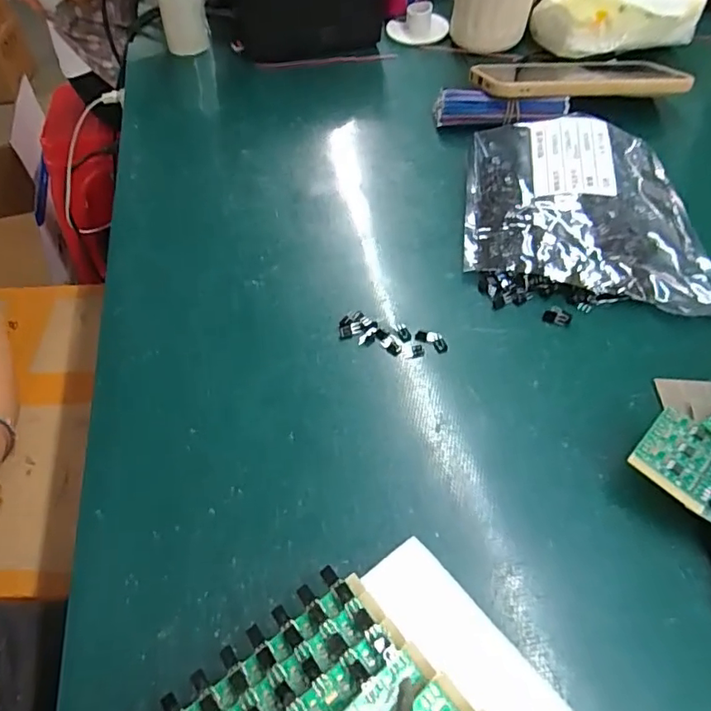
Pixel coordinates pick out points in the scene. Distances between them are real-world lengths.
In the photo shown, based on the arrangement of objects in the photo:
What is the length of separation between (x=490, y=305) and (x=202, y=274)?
191 mm

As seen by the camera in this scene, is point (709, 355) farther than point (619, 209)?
No

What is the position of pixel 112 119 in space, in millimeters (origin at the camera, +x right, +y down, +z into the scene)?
(-451, -436, 918)

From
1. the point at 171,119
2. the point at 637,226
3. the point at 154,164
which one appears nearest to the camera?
the point at 637,226

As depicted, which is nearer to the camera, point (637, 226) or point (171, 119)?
point (637, 226)

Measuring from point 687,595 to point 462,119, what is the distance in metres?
0.380

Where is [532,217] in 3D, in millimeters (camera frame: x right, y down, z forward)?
(114, -92, 362)

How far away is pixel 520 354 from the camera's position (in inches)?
12.65

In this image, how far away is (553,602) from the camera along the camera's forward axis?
239 millimetres

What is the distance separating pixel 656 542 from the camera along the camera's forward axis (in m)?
0.257

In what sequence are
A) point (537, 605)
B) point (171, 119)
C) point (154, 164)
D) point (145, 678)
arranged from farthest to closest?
point (171, 119) → point (154, 164) → point (537, 605) → point (145, 678)

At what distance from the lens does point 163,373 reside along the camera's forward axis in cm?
30.0

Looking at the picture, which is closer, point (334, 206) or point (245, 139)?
point (334, 206)

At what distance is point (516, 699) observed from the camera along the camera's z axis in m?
0.204

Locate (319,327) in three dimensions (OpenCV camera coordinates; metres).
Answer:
(-0.024, -0.017, 0.325)

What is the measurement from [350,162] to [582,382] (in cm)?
25.3

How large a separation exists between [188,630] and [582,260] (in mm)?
301

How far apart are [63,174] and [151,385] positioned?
93.3cm

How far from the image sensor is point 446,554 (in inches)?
9.76

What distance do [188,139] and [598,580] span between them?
44.9 cm

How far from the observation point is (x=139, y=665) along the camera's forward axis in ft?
0.682

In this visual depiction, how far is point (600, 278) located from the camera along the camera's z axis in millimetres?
345

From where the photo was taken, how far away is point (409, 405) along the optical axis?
29.6cm
